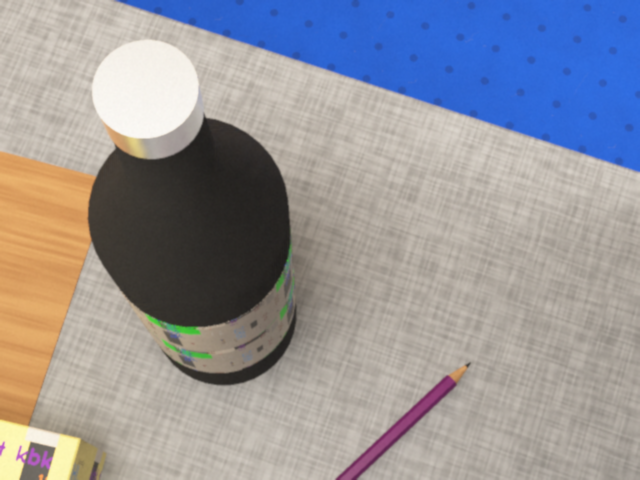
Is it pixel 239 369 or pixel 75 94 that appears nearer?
pixel 239 369

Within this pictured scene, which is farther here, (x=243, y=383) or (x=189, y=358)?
(x=243, y=383)

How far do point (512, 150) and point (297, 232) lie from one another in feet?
0.42

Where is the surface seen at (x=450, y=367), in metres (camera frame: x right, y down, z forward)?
(0.069, 0.067, 0.611)

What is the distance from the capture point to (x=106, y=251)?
0.43 metres

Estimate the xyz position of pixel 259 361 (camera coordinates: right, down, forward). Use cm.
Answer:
(-3.0, 6.0, 57.3)

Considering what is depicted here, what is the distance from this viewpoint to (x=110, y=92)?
32.9 centimetres

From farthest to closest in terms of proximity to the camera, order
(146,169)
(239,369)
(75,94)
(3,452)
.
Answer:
(75,94) > (239,369) > (3,452) > (146,169)

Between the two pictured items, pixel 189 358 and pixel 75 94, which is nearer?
pixel 189 358

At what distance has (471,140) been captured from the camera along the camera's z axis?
2.120 feet

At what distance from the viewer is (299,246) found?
62.9cm

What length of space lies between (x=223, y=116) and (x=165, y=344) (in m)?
0.17

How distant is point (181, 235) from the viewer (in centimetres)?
39.7

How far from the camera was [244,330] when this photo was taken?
492 mm

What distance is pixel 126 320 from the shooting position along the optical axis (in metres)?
0.62

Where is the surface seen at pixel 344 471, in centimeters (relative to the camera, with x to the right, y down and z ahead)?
(1.2, 11.8, 59.2)

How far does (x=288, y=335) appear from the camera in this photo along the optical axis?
0.59 m

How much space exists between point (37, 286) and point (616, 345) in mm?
309

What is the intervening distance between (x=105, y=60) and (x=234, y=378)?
287 mm

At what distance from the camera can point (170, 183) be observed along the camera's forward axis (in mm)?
364

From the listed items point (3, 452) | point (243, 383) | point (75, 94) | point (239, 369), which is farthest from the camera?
point (75, 94)

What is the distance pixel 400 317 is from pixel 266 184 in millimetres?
213
